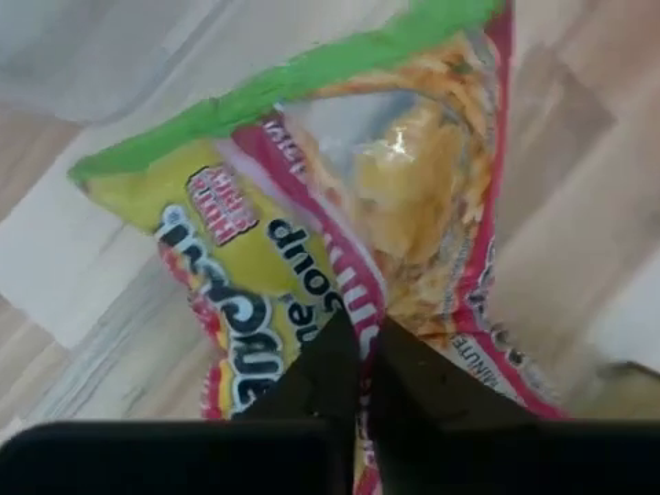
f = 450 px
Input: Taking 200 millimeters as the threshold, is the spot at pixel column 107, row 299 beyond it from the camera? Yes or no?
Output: no
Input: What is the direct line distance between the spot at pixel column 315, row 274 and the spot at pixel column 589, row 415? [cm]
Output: About 12.8 centimeters apart.
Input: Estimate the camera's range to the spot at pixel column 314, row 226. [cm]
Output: About 10.3 centimeters.
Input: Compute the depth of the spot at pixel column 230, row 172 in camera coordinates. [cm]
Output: 10.9 centimeters, roughly.
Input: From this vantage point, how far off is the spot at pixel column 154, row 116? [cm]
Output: It's about 14.5 centimeters away.
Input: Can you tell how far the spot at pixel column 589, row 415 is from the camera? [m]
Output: 0.163 meters from the camera.
